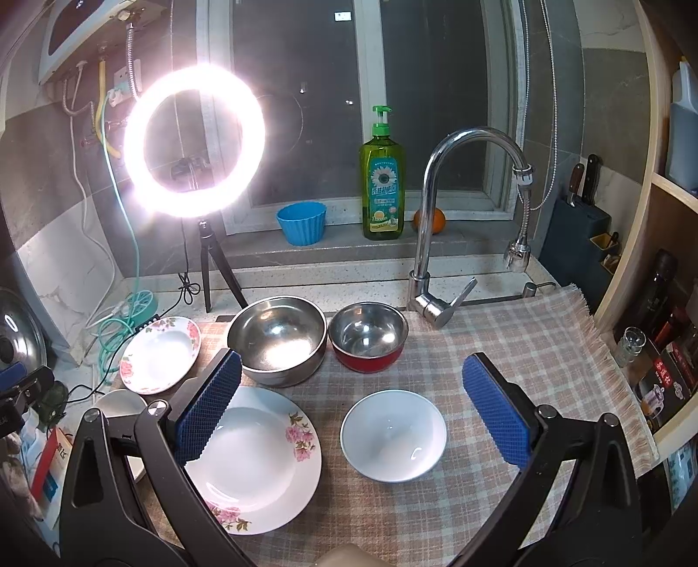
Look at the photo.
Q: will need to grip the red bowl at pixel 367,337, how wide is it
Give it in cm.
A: roughly 10.9 centimetres
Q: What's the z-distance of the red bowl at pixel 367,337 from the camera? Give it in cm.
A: roughly 40.0 centimetres
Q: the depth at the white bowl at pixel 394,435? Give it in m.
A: roughly 0.270 metres
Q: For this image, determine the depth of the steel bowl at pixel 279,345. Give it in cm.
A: roughly 38.3 centimetres
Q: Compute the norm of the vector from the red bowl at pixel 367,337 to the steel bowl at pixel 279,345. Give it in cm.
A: roughly 13.3 centimetres
